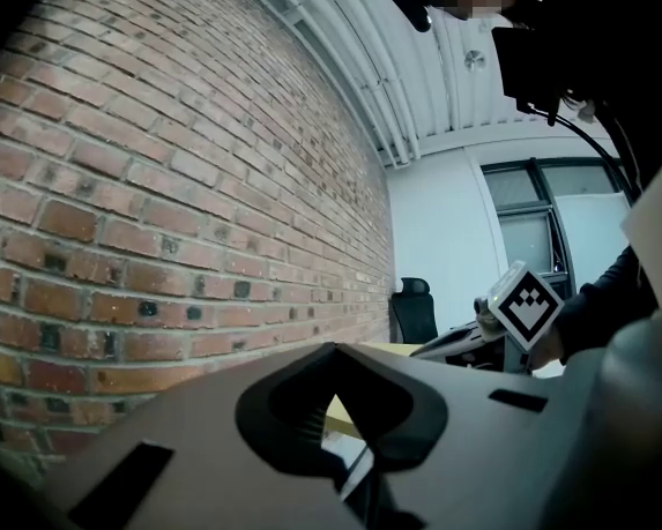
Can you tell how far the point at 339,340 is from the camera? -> around 71.8 cm
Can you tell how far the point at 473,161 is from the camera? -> around 156.0 cm
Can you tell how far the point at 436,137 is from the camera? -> around 171.3 cm
